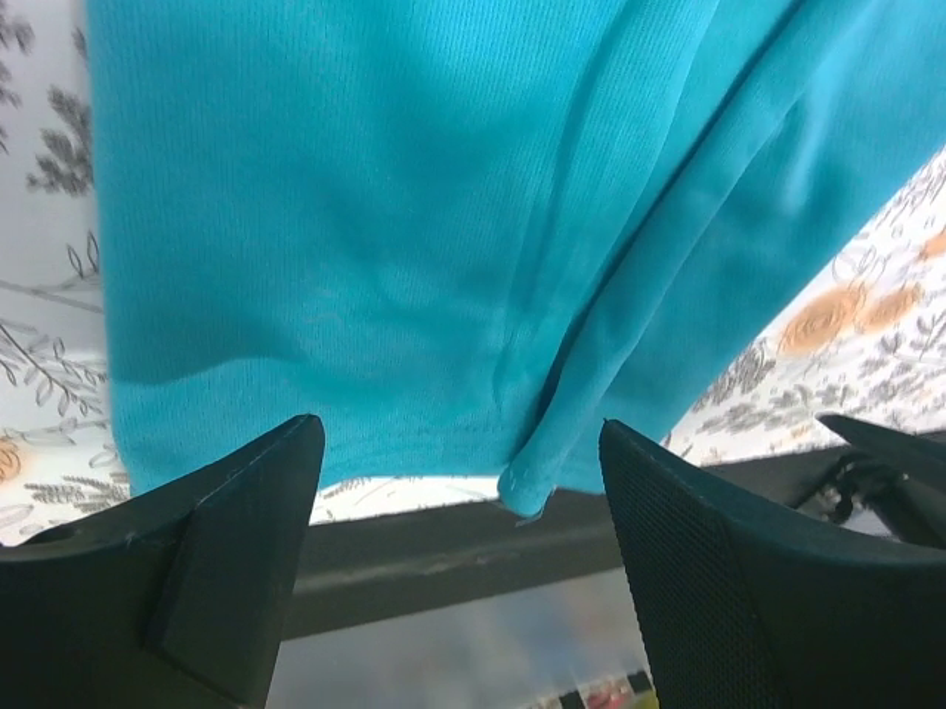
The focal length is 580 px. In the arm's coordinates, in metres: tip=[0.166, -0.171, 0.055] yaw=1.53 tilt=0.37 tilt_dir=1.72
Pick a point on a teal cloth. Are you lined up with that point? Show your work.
Teal cloth: pixel (470, 229)
Spot straight below the gripper: (414, 339)
Error right in the image ≈ 0.017 m
Error up in the image ≈ 0.035 m
Image right, in the arm's axes = (cos(yaw), sin(yaw)) = (cos(1.53), sin(1.53)) = (0.041, 0.999)
Image up, in the arm's axes = (-sin(yaw), cos(yaw)) = (-0.999, 0.041)
Move = error right * image right + error up * image up = 0.017 * (0.041, 0.999) + 0.035 * (-0.999, 0.041) = (-0.034, 0.018) m
New position = tip + move = (0.166, -0.171) + (-0.034, 0.018) = (0.132, -0.153) m
Distance to move = sqrt((-0.034)^2 + 0.018^2) = 0.038 m
Lined up (within 0.02 m)? 0.038 >= 0.02, so no
